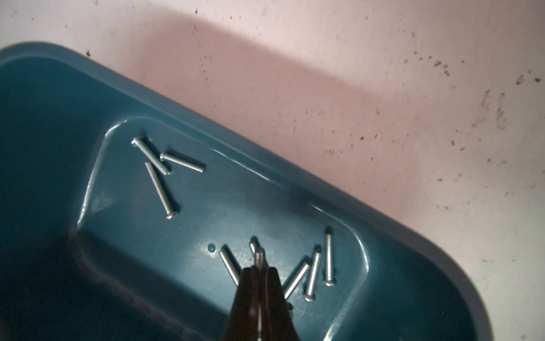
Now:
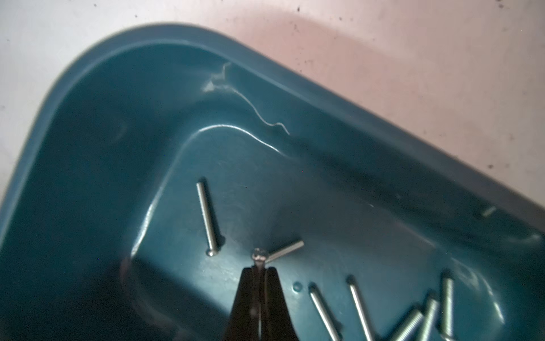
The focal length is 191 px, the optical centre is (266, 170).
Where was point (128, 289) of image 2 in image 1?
[78, 256]
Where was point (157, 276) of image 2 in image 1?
[100, 245]
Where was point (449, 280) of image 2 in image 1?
[330, 236]
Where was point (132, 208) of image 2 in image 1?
[73, 188]
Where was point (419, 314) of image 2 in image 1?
[307, 266]
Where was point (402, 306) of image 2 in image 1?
[295, 259]
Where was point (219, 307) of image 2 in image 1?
[151, 268]
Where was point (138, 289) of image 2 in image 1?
[85, 256]
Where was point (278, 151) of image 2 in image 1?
[186, 134]
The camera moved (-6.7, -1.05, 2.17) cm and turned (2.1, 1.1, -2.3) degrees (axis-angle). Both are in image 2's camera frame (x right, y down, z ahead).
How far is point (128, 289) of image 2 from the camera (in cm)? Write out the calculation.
Same point in image 1: (78, 256)
Lens distortion: small, but non-square pixels can throw off triangulation
Estimated depth ≈ 13.1 cm
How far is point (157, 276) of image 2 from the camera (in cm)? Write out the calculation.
Same point in image 1: (100, 245)
Lens distortion: small, but non-square pixels can throw off triangulation
Estimated depth ≈ 13.0 cm
